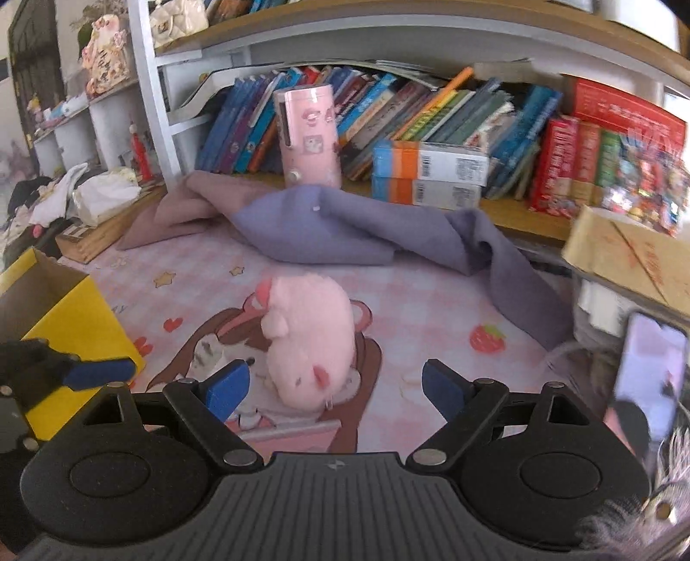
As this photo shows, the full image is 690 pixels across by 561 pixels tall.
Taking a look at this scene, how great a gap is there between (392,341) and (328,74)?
0.39 m

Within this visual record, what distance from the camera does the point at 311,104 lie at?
0.37m

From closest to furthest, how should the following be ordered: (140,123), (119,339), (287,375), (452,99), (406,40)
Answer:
(287,375), (119,339), (452,99), (406,40), (140,123)

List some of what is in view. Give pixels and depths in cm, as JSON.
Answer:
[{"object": "pink plush toy", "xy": [308, 341], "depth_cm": 22.4}]

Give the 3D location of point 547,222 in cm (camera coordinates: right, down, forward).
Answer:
(29.4, -8.9, 36.4)

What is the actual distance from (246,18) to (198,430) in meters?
0.50

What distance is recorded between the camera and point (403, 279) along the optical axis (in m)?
0.35

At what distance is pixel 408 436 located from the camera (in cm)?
21.8

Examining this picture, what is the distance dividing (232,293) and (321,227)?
5.10 inches

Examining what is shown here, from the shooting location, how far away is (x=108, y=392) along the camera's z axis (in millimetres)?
71

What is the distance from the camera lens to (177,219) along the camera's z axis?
453mm

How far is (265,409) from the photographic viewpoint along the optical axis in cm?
24.6

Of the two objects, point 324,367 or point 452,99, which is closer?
point 324,367

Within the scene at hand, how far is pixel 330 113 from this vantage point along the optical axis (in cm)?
39.0

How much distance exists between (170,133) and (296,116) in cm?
29.4

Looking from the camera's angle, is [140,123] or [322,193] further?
[140,123]

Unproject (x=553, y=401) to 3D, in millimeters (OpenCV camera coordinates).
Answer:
(63, 33, 72)

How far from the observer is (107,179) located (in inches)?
17.61
